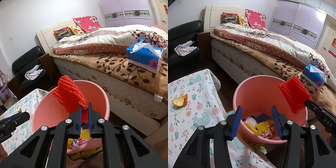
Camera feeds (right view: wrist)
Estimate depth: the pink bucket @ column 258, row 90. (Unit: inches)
In camera coordinates, the pink bucket @ column 258, row 90 has a depth of 11.9 in.

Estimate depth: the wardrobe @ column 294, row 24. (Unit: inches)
In camera coordinates, the wardrobe @ column 294, row 24 has a depth of 69.8 in.

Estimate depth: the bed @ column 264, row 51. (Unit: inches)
In camera coordinates, the bed @ column 264, row 51 has a depth of 20.4 in.

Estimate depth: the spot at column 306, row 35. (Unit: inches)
In camera coordinates, the spot at column 306, row 35 has a depth of 65.1 in.

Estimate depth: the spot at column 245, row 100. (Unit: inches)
In camera coordinates, the spot at column 245, row 100 has a depth of 11.2 in.

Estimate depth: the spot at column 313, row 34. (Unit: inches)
In camera coordinates, the spot at column 313, row 34 has a depth of 57.2 in.

